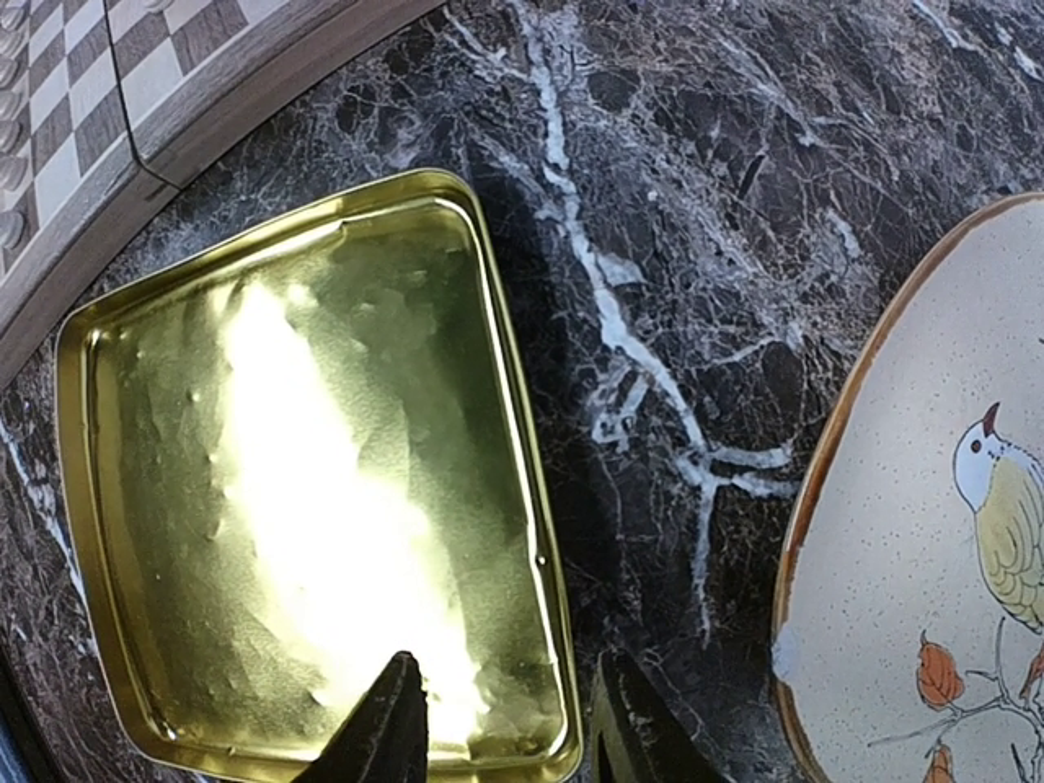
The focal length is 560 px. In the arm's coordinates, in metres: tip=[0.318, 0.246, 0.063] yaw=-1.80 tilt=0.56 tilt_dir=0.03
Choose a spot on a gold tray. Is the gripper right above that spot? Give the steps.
Gold tray: at (305, 498)
Spot straight below the gripper: (539, 604)
Error right in the image ≈ -0.069 m
Error up in the image ≈ 0.026 m
Image right, in the arm's axes = (cos(yaw), sin(yaw)) = (cos(-1.80), sin(-1.80)) = (-0.227, -0.974)
Image up, in the arm's axes = (-sin(yaw), cos(yaw)) = (0.974, -0.227)
Move = error right × image right + error up × image up = -0.069 × (-0.227, -0.974) + 0.026 × (0.974, -0.227) = (0.041, 0.061) m
New position = tip + move = (0.318, 0.246) + (0.041, 0.061) = (0.359, 0.307) m
Distance to move = √(0.041² + 0.061²) = 0.073 m
Lined up (within 0.02 m)? 0.073 ≥ 0.02, so no
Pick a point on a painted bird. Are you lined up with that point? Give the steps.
Painted bird: at (990, 477)
Spot straight below the gripper: (539, 604)
Error right in the image ≈ 0.128 m
Error up in the image ≈ 0.030 m
Image right, in the arm's axes = (cos(yaw), sin(yaw)) = (cos(-1.80), sin(-1.80)) = (-0.227, -0.974)
Image up, in the arm's axes = (-sin(yaw), cos(yaw)) = (0.974, -0.227)
Move = error right × image right + error up × image up = 0.128 × (-0.227, -0.974) + 0.030 × (0.974, -0.227) = (0.000, -0.131) m
New position = tip + move = (0.318, 0.246) + (0.000, -0.131) = (0.318, 0.115) m
Distance to move = √(0.000² + (-0.131)²) = 0.131 m
Lined up (within 0.02 m)? 0.131 ≥ 0.02, so no
